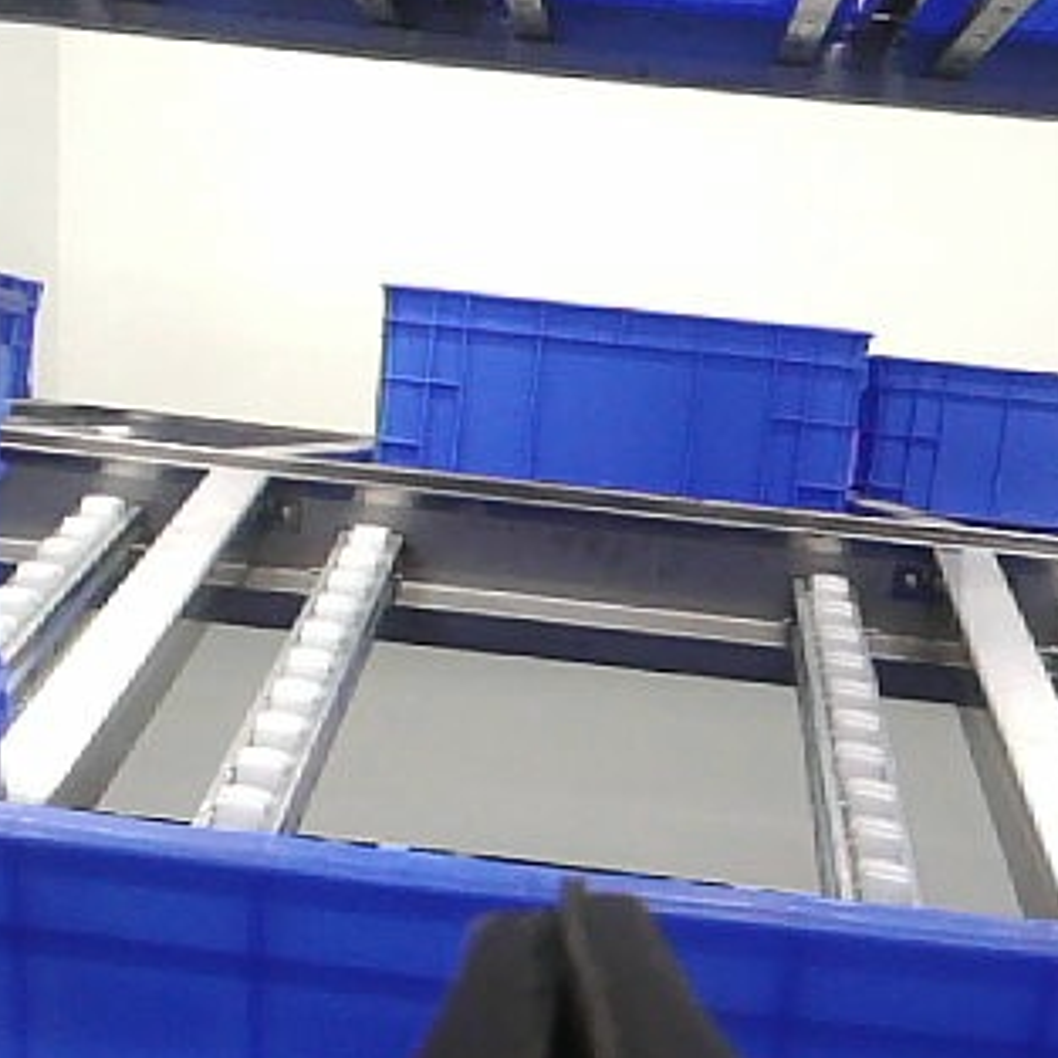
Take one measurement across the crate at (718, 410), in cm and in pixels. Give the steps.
True size ≈ 37.4 cm
Opposite edges: (382, 375), (853, 422)
Size in pixels = √((853 − 382)² + (422 − 375)²) = 473 px
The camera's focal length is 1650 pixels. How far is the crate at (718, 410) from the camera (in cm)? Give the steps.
Depth = focal length × true size ÷ size in pixels = 1650 × 37.4 ÷ 473 = 130.5 cm
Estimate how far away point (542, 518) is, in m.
1.020
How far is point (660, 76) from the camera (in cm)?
170.3
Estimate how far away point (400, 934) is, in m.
0.418
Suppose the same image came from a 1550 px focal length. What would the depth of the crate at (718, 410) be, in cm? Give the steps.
Depth = focal length × true size ÷ size in pixels = 1550 × 37.4 ÷ 473 = 122.6 cm
